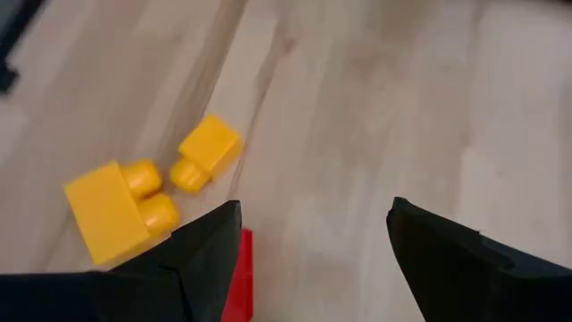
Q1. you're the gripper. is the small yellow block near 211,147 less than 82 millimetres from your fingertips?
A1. No.

